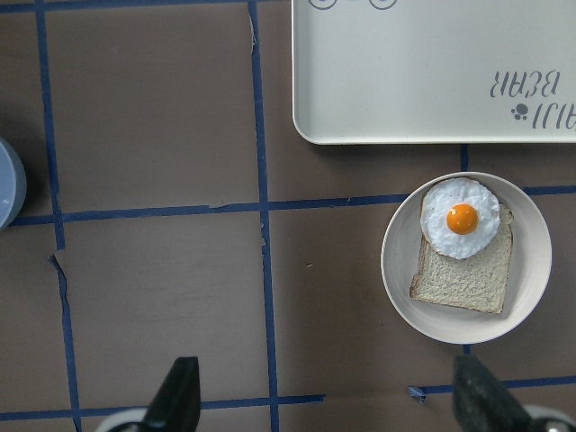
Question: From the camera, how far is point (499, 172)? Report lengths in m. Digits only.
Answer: 0.498

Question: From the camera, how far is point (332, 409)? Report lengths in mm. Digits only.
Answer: 515

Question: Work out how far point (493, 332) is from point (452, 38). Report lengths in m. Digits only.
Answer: 0.348

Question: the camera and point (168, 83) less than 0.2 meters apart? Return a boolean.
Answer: false

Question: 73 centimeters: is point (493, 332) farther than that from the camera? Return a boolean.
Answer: false

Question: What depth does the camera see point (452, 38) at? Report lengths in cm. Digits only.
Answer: 48.3

